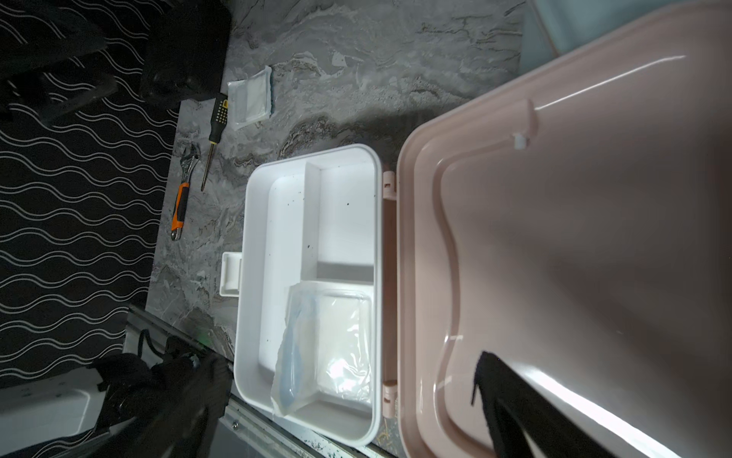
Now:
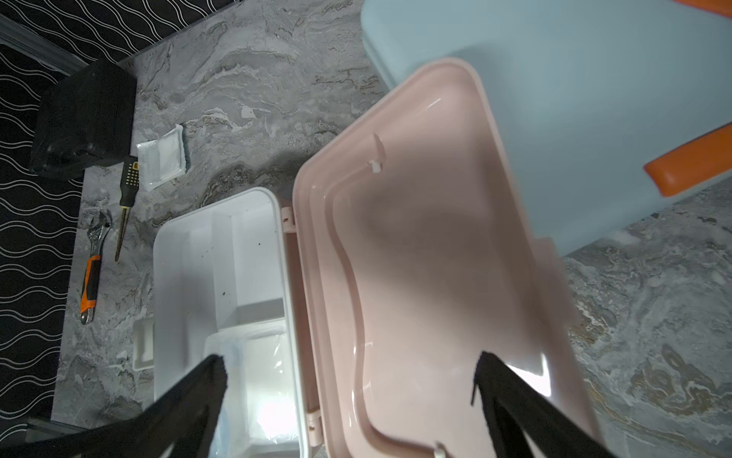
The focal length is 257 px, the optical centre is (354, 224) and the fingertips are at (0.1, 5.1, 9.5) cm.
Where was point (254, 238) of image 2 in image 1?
[344, 197]
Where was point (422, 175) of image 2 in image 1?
[591, 161]
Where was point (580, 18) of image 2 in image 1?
out of view
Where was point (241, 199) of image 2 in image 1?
[337, 154]
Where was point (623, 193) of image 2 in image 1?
out of view
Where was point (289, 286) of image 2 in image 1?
[381, 256]
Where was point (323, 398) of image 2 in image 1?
[402, 376]
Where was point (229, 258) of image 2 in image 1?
[316, 212]
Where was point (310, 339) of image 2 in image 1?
[397, 315]
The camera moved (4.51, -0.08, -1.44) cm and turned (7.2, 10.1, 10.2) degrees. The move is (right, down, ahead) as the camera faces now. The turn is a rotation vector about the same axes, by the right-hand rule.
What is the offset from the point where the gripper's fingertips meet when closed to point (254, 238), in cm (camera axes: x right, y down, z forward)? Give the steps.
Same point in image 1: (344, 197)
Lens distortion: small
Without the rotation = (344, 197) rotated by (-7.2, -10.1, -10.2) degrees = (296, 235)
Disparity in x = 296 - 254 = 42 px
Pixels from centre = 296 - 354 = -58 px
Depth = (focal length * move right - pixels from centre * move ahead) / disparity = (257 * 4.51 - (-58) * (-1.44)) / 42 = (1159.07 - 83.52) / 42 = 1075.55 / 42 = 25.6 cm
Right of the camera = (x - centre x) * depth / focal length = (254 - 354) * 25.6 / 257 = -10.0 cm
Down from the camera = (y - centre y) * depth / focal length = (238 - 224) * 25.6 / 257 = 1.4 cm
Offset = (right, down, depth) - fingertips = (-10.0, 1.4, 25.6) - (0.1, 5.1, 9.5) = (-10.1, -3.7, 16.1) cm
Between the fingers? no
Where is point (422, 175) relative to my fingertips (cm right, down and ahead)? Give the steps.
Same point in image 1: (591, 161)
Lens distortion: small
Without the rotation = (591, 161) rotated by (-7.2, -10.1, -10.2) degrees = (504, 169)
Disparity in x = 504 - 422 = 82 px
Pixels from centre = 504 - 354 = 150 px
Depth = (focal length * move right - pixels from centre * move ahead) / disparity = (257 * 4.51 - 150 * (-1.44)) / 82 = (1159.07 - (-216)) / 82 = 1375.07 / 82 = 16.8 cm
Right of the camera: about 4.4 cm
Down from the camera: about -3.0 cm
Offset = (right, down, depth) - fingertips = (4.4, -3.0, 16.8) - (0.1, 5.1, 9.5) = (4.3, -8.1, 7.3) cm
Between the fingers? no
